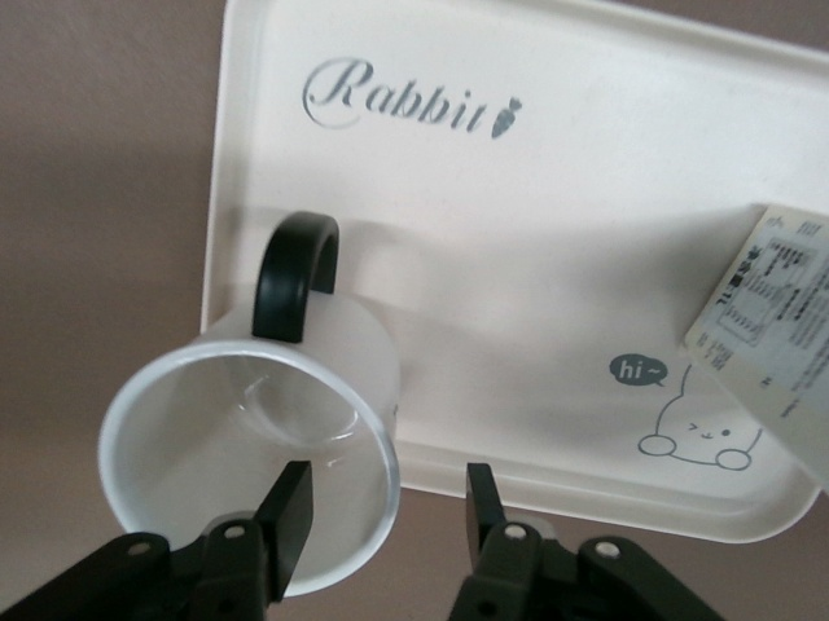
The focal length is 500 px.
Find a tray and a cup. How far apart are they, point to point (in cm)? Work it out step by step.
Tray: pixel (545, 175), depth ≈ 21.1 cm
Cup: pixel (205, 426), depth ≈ 20.3 cm
Difference across the image ≈ 17.5 cm
Depth difference = 21.1 - 20.3 = 0.8 cm
Straight-line distance = √(difference across the image² + depth difference²) = √(17.5² + 0.8²) = 17.5 cm
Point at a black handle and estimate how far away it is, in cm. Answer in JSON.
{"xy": [303, 246], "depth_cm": 15.5}
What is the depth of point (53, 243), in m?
0.225
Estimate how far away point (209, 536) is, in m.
0.115
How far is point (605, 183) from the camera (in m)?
0.212
